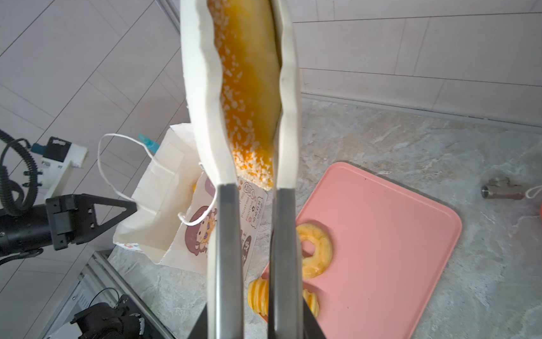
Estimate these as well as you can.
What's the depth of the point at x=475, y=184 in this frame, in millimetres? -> 451 mm
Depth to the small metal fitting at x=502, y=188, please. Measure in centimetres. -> 41.5 cm
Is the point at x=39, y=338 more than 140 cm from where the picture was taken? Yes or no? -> no
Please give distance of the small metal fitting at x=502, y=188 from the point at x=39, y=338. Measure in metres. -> 1.237 m
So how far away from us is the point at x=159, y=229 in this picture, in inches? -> 15.4 in
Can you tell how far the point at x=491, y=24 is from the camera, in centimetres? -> 39.4 cm
